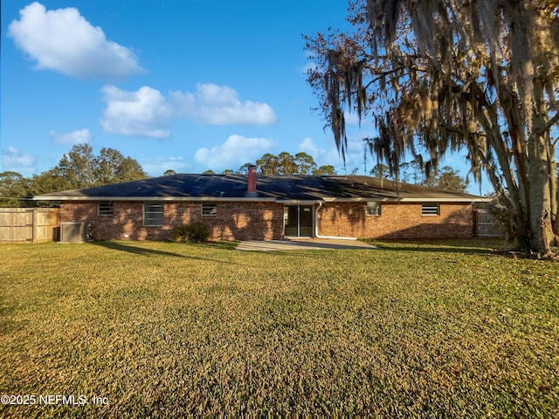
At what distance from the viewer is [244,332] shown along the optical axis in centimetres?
359

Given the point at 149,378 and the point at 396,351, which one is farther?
the point at 396,351

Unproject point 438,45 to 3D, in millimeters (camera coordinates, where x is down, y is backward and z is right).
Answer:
(-4286, -7914, 4149)

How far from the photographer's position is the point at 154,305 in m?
4.64

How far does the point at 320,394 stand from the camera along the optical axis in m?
2.40

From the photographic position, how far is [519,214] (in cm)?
916

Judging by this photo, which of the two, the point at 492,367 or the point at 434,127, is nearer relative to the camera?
the point at 492,367

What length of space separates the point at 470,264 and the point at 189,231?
1108cm

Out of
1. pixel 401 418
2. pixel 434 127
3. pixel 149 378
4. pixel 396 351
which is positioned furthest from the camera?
pixel 434 127

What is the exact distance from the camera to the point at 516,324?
3859 millimetres

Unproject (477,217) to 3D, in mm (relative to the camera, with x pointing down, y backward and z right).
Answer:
(448, -16344, 10692)

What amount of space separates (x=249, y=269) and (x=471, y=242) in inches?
459

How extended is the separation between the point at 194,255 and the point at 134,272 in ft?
9.43

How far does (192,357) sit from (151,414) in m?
0.79

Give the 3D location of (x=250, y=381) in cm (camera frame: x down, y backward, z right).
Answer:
(147, -257, -25)

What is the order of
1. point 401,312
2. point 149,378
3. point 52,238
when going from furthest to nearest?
1. point 52,238
2. point 401,312
3. point 149,378

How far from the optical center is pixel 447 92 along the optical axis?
962 cm

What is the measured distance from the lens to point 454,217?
53.2 ft

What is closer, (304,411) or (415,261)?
(304,411)

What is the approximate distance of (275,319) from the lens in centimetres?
398

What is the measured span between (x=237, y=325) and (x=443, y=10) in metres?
8.53

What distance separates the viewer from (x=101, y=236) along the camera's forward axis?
49.5 ft

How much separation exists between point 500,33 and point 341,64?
4568mm
